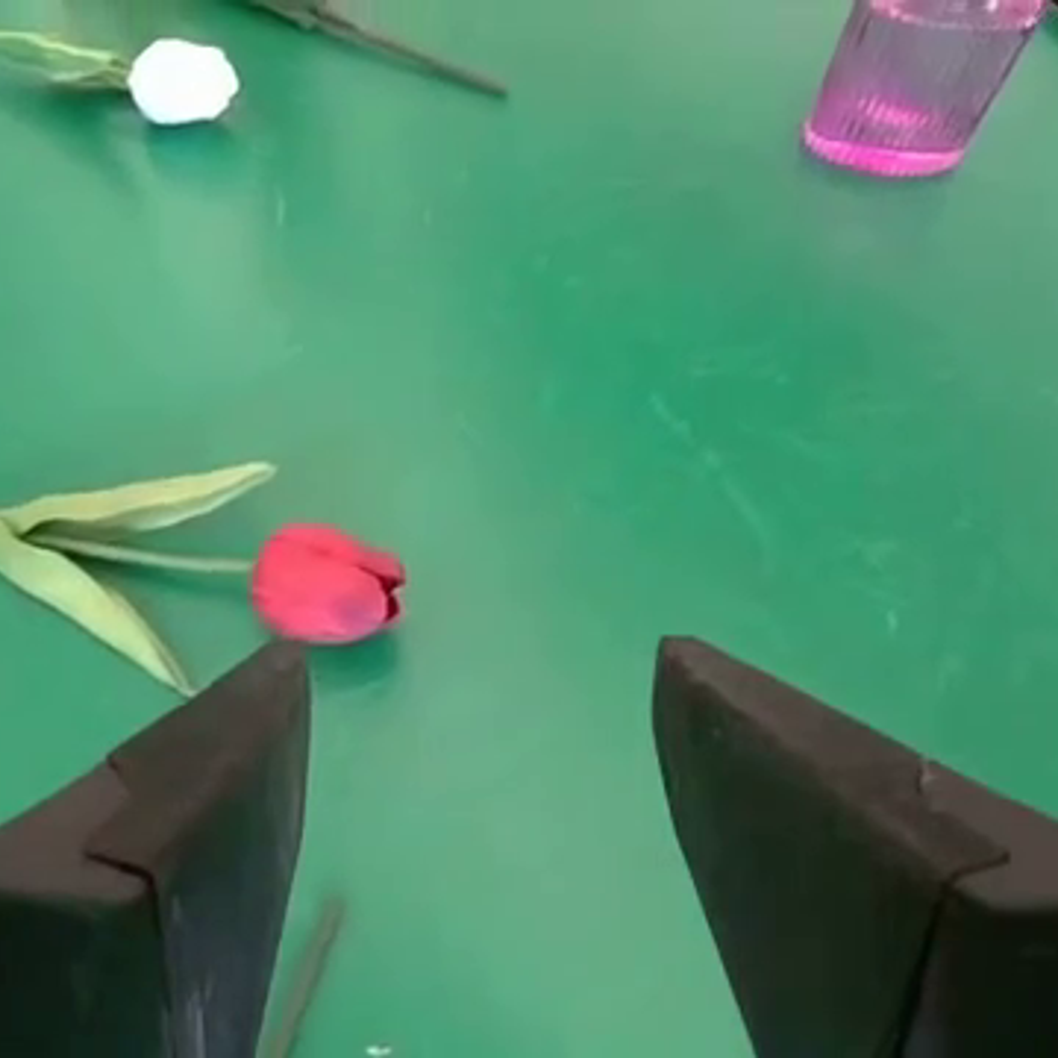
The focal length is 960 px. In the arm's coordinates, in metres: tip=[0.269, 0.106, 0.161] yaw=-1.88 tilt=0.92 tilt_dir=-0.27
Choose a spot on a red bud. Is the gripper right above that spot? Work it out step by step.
Red bud: at (324, 583)
Going straight down, the gripper lands at: (472, 930)
Offset right in the image ≈ -0.039 m
Offset up in the image ≈ 0.089 m
Image right, in the arm's axes = (cos(yaw), sin(yaw)) = (cos(-1.88), sin(-1.88)) = (-0.304, -0.953)
Image up, in the arm's axes = (-sin(yaw), cos(yaw)) = (0.953, -0.304)
Move = offset right × image right + offset up × image up = -0.039 × (-0.304, -0.953) + 0.089 × (0.953, -0.304) = (0.097, 0.010) m
New position = tip + move = (0.269, 0.106) + (0.097, 0.010) = (0.366, 0.116) m
Distance to move = √(0.097² + 0.010²) = 0.098 m
Lined up (within 0.02 m)? 0.098 ≥ 0.02, so no
